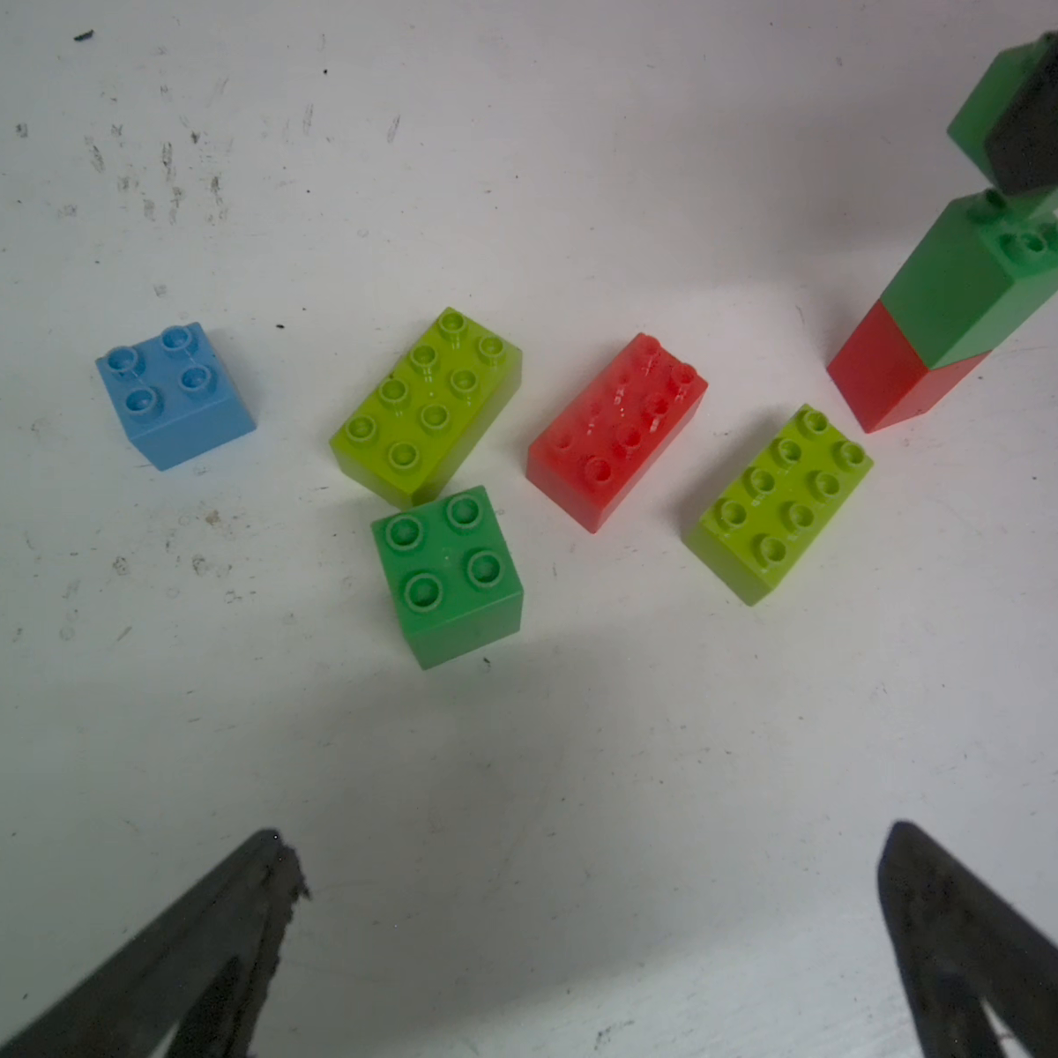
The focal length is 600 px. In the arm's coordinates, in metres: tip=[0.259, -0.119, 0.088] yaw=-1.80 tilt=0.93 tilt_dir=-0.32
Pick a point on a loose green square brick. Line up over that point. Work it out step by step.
Loose green square brick: pixel (449, 578)
Where the gripper would land: (555, 845)
Error right in the image ≈ -0.032 m
Error up in the image ≈ 0.058 m
Image right, in the arm's axes = (cos(yaw), sin(yaw)) = (cos(-1.80), sin(-1.80)) = (-0.227, -0.974)
Image up, in the arm's axes = (-sin(yaw), cos(yaw)) = (0.974, -0.227)
Move = error right × image right + error up × image up = -0.032 × (-0.227, -0.974) + 0.058 × (0.974, -0.227) = (0.064, 0.018) m
New position = tip + move = (0.259, -0.119) + (0.064, 0.018) = (0.323, -0.101) m
Distance to move = √(0.064² + 0.018²) = 0.066 m
Lined up before the move (within 0.02 m)? 0.066 ≥ 0.02, so no
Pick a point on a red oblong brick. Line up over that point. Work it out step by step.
Red oblong brick: pixel (616, 430)
Where the gripper would land: (555, 845)
Error right in the image ≈ 0.015 m
Error up in the image ≈ 0.115 m
Image right, in the arm's axes = (cos(yaw), sin(yaw)) = (cos(-1.80), sin(-1.80)) = (-0.227, -0.974)
Image up, in the arm's axes = (-sin(yaw), cos(yaw)) = (0.974, -0.227)
Move = error right × image right + error up × image up = 0.015 × (-0.227, -0.974) + 0.115 × (0.974, -0.227) = (0.109, -0.041) m
New position = tip + move = (0.259, -0.119) + (0.109, -0.041) = (0.368, -0.160) m
Distance to move = √(0.109² + (-0.041)²) = 0.116 m
Lined up before the move (within 0.02 m)? 0.116 ≥ 0.02, so no
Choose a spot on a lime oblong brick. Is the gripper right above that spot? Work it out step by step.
Lime oblong brick: pixel (777, 503)
Where the gripper would land: (555, 845)
Error right in the image ≈ 0.068 m
Error up in the image ≈ 0.095 m
Image right, in the arm's axes = (cos(yaw), sin(yaw)) = (cos(-1.80), sin(-1.80)) = (-0.227, -0.974)
Image up, in the arm's axes = (-sin(yaw), cos(yaw)) = (0.974, -0.227)
Move = error right × image right + error up × image up = 0.068 × (-0.227, -0.974) + 0.095 × (0.974, -0.227) = (0.077, -0.088) m
New position = tip + move = (0.259, -0.119) + (0.077, -0.088) = (0.336, -0.207) m
Distance to move = √(0.077² + (-0.088)²) = 0.117 m
Lined up (within 0.02 m)? 0.117 ≥ 0.02, so no
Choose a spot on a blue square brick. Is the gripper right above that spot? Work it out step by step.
Blue square brick: pixel (173, 393)
Where the gripper would land: (555, 845)
Error right in the image ≈ -0.123 m
Error up in the image ≈ 0.117 m
Image right, in the arm's axes = (cos(yaw), sin(yaw)) = (cos(-1.80), sin(-1.80)) = (-0.227, -0.974)
Image up, in the arm's axes = (-sin(yaw), cos(yaw)) = (0.974, -0.227)
Move = error right × image right + error up × image up = -0.123 × (-0.227, -0.974) + 0.117 × (0.974, -0.227) = (0.142, 0.093) m
New position = tip + move = (0.259, -0.119) + (0.142, 0.093) = (0.401, -0.026) m
Distance to move = √(0.142² + 0.093²) = 0.170 m
Lined up (within 0.02 m)? 0.170 ≥ 0.02, so no
